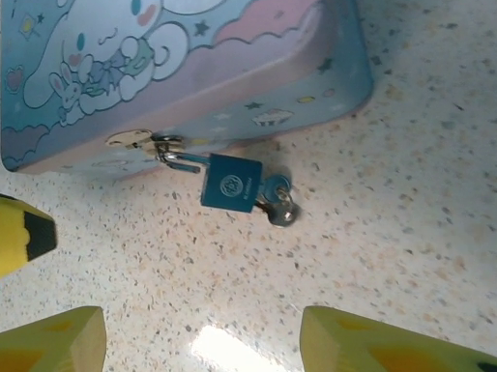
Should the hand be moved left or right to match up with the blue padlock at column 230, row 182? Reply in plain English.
From the hand's current position, the blue padlock at column 230, row 182 is to the right.

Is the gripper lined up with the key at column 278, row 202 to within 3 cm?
no

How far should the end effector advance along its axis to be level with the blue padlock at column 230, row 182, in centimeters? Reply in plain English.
Measured along the approach axis, the fingertips are short of the blue padlock at column 230, row 182 by 8.5 cm.

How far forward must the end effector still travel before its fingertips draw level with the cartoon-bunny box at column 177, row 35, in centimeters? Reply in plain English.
To be level with the cartoon-bunny box at column 177, row 35, the gripper must still advance 7.1 cm.

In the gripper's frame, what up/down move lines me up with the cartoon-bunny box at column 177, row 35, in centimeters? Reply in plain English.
In the tool frame, the vertical correction needed to align with the cartoon-bunny box at column 177, row 35 is 6.1 cm up.

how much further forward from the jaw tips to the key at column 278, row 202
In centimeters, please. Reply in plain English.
The gripper's remaining advance to be level with the key at column 278, row 202 is 8.9 cm.

